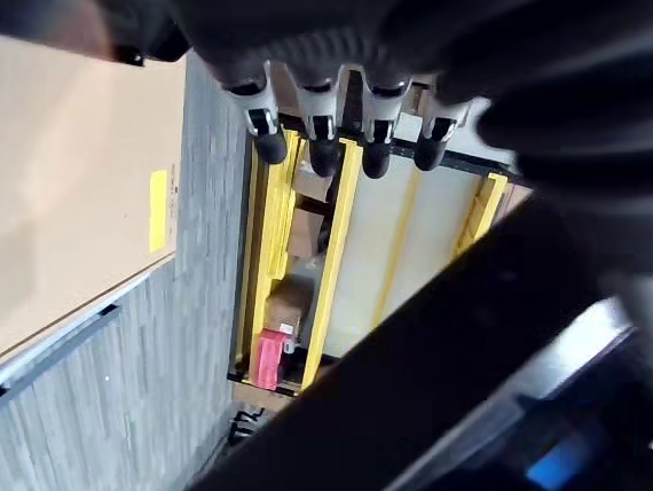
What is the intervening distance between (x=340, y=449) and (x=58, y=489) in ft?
4.895

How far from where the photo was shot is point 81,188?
1.031ft

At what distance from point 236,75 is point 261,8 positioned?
0.037 m

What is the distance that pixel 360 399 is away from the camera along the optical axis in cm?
12.6

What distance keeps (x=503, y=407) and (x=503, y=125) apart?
0.097 metres

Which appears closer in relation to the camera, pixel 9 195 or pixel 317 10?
pixel 317 10

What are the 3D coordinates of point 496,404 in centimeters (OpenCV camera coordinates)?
(5.9, 5.5, 11.7)

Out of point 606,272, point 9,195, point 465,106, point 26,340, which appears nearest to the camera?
point 606,272

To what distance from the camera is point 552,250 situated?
0.122 meters

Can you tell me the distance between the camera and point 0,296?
28.5 cm

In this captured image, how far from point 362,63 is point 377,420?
4.45 inches

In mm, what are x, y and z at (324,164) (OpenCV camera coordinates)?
(-1, -43, 194)

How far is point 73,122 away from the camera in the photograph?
289mm

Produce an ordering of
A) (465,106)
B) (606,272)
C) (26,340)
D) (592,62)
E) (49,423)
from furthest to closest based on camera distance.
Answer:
(49,423)
(26,340)
(465,106)
(606,272)
(592,62)

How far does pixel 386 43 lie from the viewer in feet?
0.272

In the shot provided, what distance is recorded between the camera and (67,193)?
0.988ft

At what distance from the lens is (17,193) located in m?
0.267

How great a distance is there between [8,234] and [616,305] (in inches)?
14.29

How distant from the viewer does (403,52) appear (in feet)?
0.282

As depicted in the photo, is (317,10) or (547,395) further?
(547,395)

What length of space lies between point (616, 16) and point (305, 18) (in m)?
0.054

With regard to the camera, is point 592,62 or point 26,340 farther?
point 26,340

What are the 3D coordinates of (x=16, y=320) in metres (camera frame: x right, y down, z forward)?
(-0.246, 0.060, 0.296)
